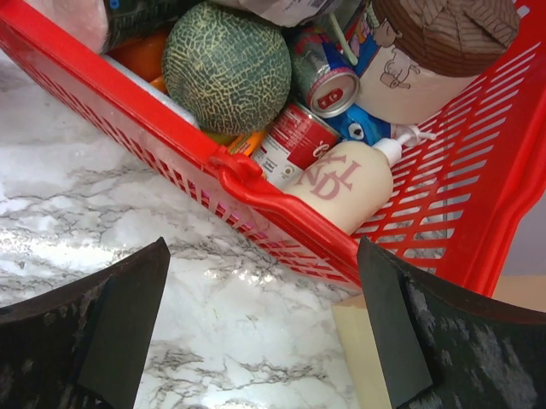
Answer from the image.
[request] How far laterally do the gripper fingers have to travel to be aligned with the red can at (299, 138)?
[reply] right: 3.1 cm
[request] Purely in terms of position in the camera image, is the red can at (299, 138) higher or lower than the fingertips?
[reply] higher
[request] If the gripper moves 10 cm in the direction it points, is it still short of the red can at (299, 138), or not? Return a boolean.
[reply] true
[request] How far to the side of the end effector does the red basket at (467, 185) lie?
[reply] right: 14.7 cm
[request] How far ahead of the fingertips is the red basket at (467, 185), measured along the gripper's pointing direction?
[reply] roughly 8.7 cm
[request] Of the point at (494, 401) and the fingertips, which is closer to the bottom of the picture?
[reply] the point at (494, 401)
